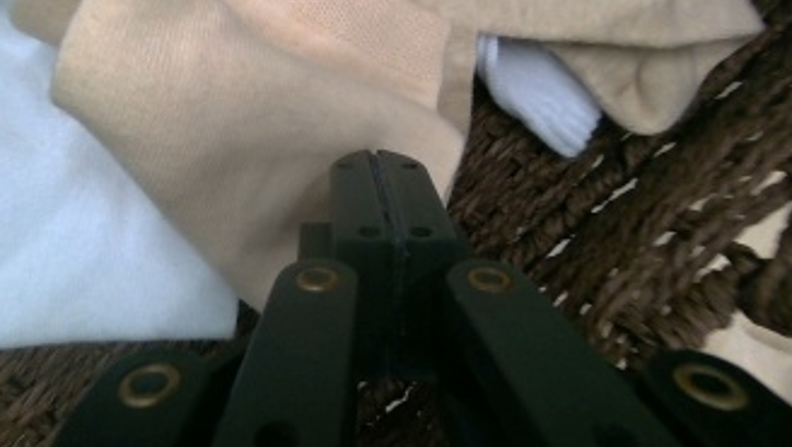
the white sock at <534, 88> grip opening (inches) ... 0.8
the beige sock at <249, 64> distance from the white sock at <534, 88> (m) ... 0.093
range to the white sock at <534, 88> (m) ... 0.150
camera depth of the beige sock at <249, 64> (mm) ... 93
